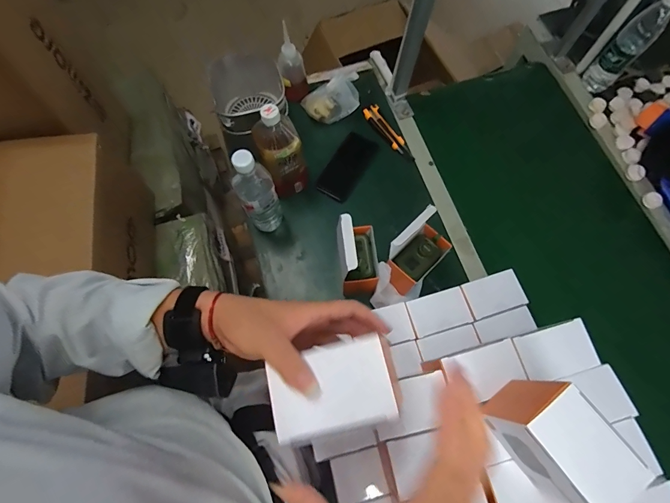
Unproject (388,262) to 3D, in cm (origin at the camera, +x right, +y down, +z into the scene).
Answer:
(9.7, 1.9, 62.5)

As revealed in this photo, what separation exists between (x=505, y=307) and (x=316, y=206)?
424 millimetres

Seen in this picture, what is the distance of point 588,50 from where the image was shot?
853 mm

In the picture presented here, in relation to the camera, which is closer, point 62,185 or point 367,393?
point 367,393

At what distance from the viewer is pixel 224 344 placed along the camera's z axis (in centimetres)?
33.1

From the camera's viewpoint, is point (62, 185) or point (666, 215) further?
point (666, 215)

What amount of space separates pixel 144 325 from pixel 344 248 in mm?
309

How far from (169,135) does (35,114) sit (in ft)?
1.035

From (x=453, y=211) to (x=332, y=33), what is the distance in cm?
106.0

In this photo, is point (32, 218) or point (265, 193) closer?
point (265, 193)

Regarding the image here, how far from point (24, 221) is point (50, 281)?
0.453 m

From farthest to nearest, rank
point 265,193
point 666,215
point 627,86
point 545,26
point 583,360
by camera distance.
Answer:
point 545,26 → point 627,86 → point 666,215 → point 265,193 → point 583,360

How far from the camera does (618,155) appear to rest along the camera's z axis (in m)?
0.821

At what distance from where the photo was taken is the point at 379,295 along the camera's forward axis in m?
0.627

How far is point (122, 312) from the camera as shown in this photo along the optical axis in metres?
0.315

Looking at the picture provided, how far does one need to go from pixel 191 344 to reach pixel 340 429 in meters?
0.158

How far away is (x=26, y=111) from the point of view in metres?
0.738

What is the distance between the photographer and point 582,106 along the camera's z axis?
880mm

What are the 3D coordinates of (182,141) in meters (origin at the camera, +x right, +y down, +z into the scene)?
(-0.465, -0.335, 1.085)

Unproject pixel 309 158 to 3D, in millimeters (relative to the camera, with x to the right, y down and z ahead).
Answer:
(-59, -217, 827)

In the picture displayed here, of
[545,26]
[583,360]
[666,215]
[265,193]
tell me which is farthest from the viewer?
[545,26]

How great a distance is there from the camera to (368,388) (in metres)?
0.272

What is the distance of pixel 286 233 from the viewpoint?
29.88 inches
